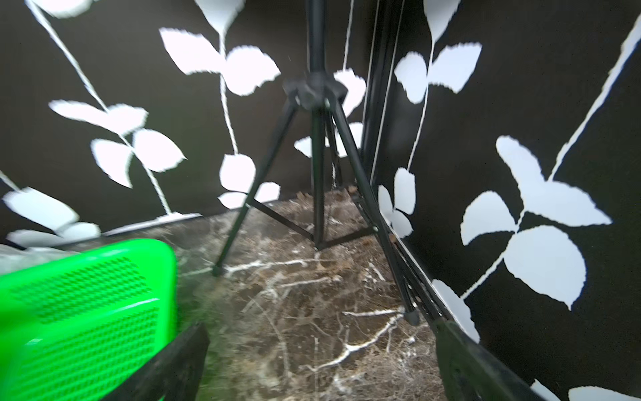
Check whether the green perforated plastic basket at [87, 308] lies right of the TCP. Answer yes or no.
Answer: no
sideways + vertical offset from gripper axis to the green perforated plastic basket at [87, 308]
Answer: 33.9 centimeters to the left and 18.0 centimeters down
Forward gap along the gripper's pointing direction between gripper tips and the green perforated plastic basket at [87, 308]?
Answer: 16.4 centimeters
